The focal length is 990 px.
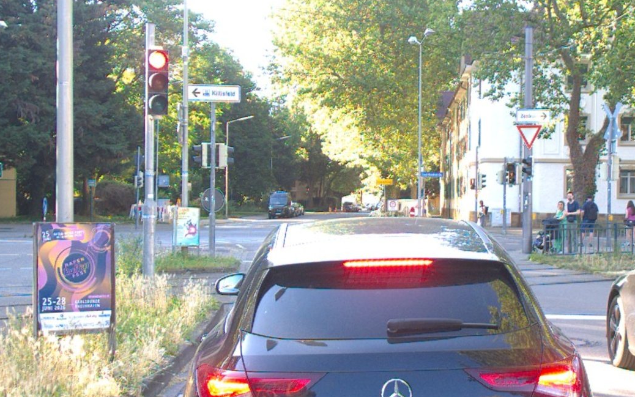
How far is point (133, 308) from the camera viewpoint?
10697 millimetres

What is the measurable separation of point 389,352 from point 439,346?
0.70ft

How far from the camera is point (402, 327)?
3.68m

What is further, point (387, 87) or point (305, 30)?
point (305, 30)

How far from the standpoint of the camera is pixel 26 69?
55.8 m

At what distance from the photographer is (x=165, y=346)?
946 centimetres

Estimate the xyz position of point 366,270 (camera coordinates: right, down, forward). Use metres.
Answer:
(0.20, 0.28, 4.07)

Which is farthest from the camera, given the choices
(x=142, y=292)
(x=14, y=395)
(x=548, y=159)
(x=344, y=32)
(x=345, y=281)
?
(x=344, y=32)

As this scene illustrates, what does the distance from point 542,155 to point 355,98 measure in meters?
13.2

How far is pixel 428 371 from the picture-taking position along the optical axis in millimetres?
3586

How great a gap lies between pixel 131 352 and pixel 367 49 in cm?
5384

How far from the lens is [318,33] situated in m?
65.1

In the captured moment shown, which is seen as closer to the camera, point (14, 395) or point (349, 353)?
point (349, 353)

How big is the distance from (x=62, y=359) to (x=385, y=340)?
14.9 feet

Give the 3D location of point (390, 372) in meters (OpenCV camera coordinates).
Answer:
(0.26, 0.60, 3.56)

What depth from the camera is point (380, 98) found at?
63.5m

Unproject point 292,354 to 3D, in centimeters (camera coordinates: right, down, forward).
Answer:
(-9, 55, 366)

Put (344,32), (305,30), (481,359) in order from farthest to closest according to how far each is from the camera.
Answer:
(305,30) → (344,32) → (481,359)

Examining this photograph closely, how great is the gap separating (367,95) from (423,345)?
61.7 meters

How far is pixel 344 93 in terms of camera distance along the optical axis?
65.8 metres

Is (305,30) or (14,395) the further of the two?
(305,30)

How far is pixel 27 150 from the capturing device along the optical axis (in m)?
57.5

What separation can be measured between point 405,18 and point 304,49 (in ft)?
25.5
